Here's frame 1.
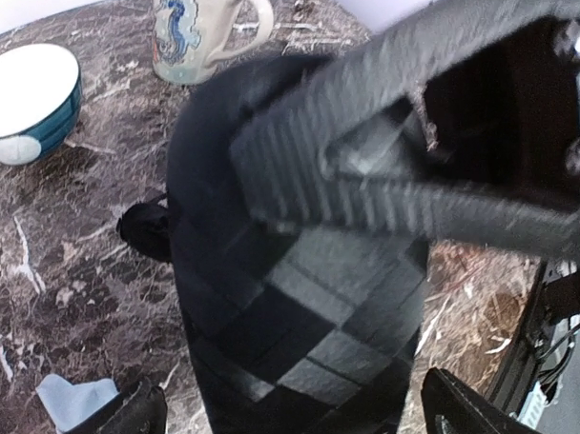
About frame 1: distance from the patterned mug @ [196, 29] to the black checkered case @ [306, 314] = 28.2 cm
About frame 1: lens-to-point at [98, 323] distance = 19.9 cm
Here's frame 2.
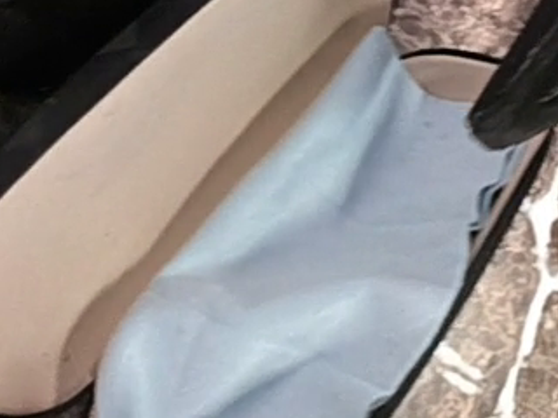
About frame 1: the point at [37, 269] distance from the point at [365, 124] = 25.5 cm
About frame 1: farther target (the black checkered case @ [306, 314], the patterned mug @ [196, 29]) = the patterned mug
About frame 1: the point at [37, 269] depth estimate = 19.5 cm
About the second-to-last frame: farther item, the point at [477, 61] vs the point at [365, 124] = the point at [477, 61]
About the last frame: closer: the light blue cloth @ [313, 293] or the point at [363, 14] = the light blue cloth @ [313, 293]
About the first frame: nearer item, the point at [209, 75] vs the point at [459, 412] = the point at [459, 412]
